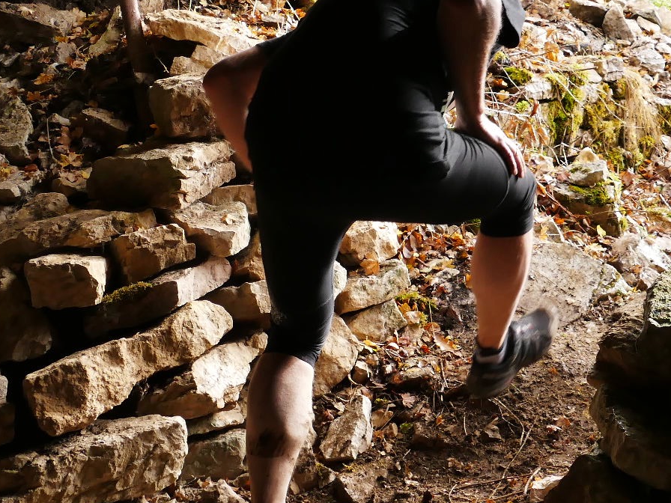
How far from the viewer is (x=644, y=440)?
6.97 ft

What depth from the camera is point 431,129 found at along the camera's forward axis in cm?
224

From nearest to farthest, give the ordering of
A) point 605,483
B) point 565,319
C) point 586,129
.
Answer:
point 605,483 → point 565,319 → point 586,129

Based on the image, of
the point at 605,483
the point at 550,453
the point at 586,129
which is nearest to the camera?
the point at 605,483

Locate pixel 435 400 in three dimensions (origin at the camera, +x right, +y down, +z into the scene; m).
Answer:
(0.44, 0.63, 3.65)

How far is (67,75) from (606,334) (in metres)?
2.93

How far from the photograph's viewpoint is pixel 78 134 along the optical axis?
3960 mm

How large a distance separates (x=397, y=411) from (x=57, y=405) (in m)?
1.31

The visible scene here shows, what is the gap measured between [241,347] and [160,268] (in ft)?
1.66

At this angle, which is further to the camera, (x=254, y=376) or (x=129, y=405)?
(x=129, y=405)

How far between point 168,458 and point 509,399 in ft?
4.51

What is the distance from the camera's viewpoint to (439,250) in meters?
4.29

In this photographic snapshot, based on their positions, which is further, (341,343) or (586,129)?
(586,129)

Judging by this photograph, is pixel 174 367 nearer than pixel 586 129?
Yes

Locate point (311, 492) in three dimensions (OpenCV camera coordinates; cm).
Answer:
(-7, 90, 334)

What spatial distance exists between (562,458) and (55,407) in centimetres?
187

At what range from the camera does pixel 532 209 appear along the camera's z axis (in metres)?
2.71

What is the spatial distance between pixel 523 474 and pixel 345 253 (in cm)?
127

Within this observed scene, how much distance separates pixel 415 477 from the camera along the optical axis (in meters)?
3.35

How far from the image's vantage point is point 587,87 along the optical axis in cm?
540

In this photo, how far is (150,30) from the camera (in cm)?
398

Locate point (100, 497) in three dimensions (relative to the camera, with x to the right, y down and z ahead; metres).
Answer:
(-0.79, 0.85, 3.22)

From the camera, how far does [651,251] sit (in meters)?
4.70
